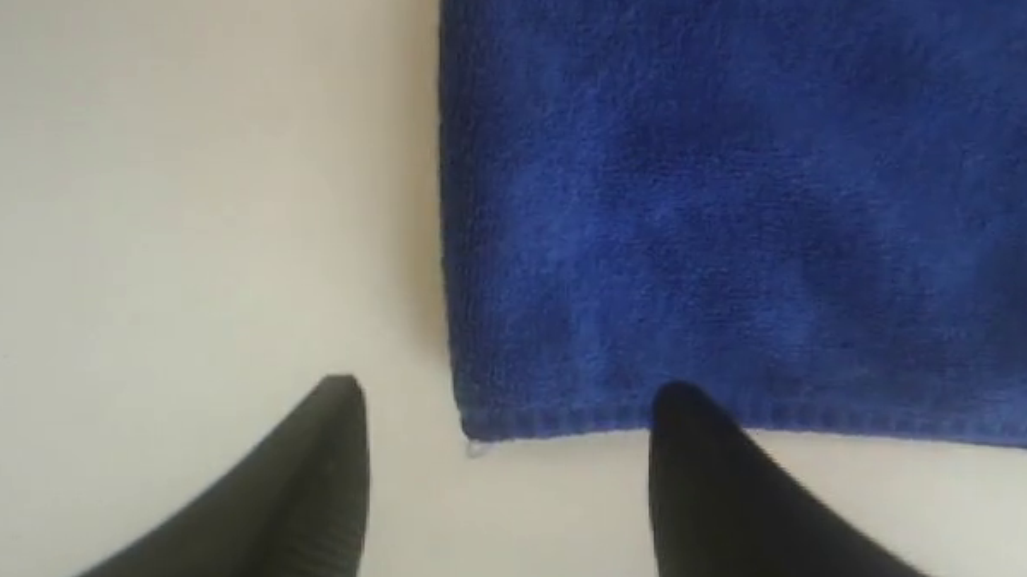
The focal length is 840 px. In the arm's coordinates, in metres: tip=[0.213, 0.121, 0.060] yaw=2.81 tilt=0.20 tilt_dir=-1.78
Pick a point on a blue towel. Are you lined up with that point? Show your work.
Blue towel: pixel (752, 76)
Going straight down, the gripper lands at: (506, 364)
Offset right in the image ≈ 0.046 m
Offset up in the image ≈ 0.054 m
Image right, in the arm's axes = (cos(yaw), sin(yaw)) = (cos(2.81), sin(2.81)) = (-0.946, 0.326)
Image up, in the arm's axes = (-sin(yaw), cos(yaw)) = (-0.326, -0.946)
Move = offset right × image right + offset up × image up = 0.046 × (-0.946, 0.326) + 0.054 × (-0.326, -0.946) = (-0.061, -0.036) m
Goal = tip + move = (0.213, 0.121) + (-0.061, -0.036) = (0.152, 0.085) m
Length of the move = √((-0.061)² + (-0.036)²) = 0.071 m
Lined up (within 0.02 m)? 0.071 ≥ 0.02, so no
